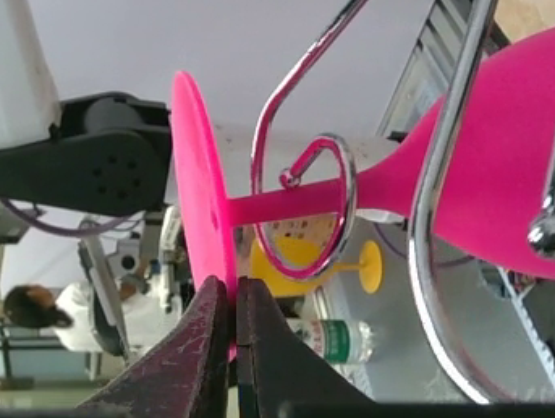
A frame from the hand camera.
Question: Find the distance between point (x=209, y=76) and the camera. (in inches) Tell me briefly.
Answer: Around 31.1 in.

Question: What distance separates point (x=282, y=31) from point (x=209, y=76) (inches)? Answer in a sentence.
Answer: I'd say 4.2 in.

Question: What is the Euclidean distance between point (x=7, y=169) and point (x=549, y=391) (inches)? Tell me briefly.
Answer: Close to 18.8 in.

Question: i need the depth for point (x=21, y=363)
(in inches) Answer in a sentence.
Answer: The camera is 164.1 in from point (x=21, y=363).

